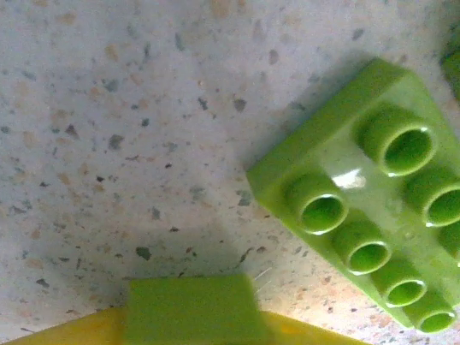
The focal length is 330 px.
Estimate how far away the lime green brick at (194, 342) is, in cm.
6.9
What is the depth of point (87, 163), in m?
0.066
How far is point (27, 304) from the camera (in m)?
0.088
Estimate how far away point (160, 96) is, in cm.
5.9
